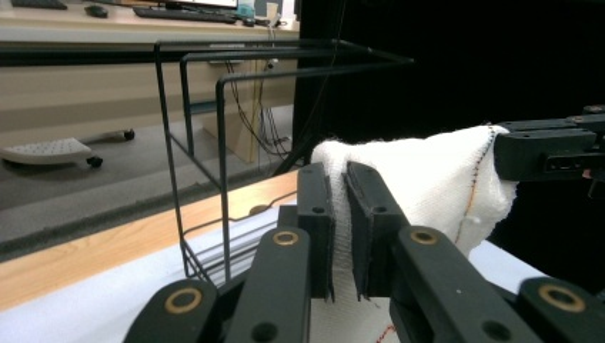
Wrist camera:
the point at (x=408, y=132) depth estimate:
1400mm
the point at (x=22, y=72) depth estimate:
1014mm
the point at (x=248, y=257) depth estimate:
403mm
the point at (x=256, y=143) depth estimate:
1811mm
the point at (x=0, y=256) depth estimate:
1072mm
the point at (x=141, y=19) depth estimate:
1252mm
